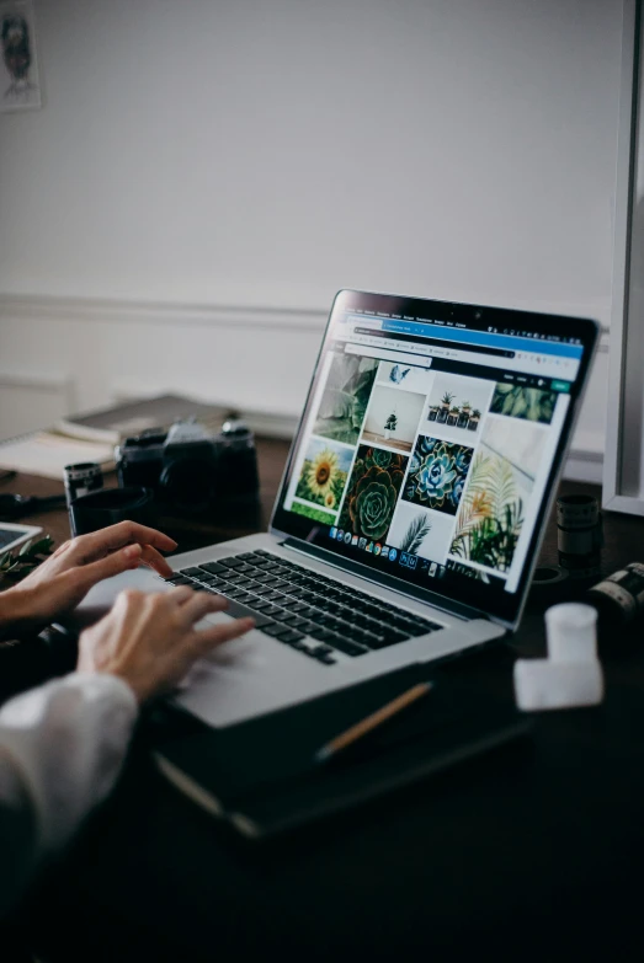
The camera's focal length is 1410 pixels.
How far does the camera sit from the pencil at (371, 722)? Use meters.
Depth: 0.854 m.

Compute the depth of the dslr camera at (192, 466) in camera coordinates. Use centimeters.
Somewhere near 135.0 cm.

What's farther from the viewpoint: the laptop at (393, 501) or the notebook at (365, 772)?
The laptop, by depth.

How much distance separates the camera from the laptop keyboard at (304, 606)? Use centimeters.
Somewhere near 104.6 cm.

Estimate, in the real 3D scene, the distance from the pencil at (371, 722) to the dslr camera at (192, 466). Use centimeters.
approx 54.3 cm

